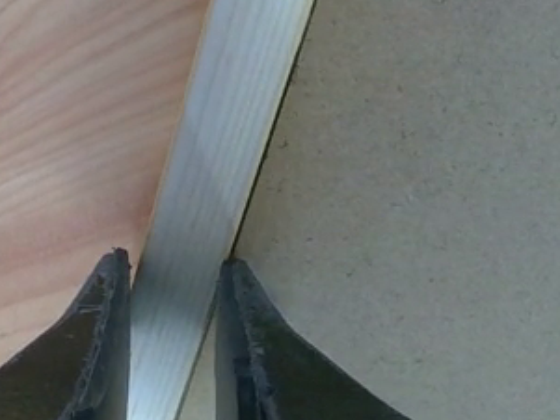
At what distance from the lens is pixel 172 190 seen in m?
0.136

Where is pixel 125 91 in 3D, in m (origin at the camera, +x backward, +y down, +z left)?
(-0.150, -0.022, 0.030)

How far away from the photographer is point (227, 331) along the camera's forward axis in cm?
11.8

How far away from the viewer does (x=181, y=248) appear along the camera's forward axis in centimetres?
14.2

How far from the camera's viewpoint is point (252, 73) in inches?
5.00

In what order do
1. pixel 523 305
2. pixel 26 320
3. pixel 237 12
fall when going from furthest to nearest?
pixel 26 320
pixel 523 305
pixel 237 12

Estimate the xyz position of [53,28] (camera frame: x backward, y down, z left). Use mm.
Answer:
(-146, -34, 43)

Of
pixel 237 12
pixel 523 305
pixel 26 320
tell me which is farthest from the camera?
pixel 26 320

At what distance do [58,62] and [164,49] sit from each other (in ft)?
0.070

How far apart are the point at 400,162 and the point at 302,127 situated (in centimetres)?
1.8

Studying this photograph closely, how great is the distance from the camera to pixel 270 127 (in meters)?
0.136

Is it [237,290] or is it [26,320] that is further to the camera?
[26,320]

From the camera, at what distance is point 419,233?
0.479ft

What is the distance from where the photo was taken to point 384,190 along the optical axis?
0.143 m

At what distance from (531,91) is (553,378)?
56mm

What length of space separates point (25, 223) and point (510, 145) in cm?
9.6

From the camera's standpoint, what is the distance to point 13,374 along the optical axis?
0.089m

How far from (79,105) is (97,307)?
5.4 centimetres

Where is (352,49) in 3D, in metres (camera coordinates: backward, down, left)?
(-0.133, -0.026, -0.011)

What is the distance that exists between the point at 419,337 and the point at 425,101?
0.152ft

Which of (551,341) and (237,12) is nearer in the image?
(237,12)

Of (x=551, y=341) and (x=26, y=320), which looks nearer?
(x=551, y=341)

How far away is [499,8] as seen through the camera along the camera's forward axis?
5.02 inches
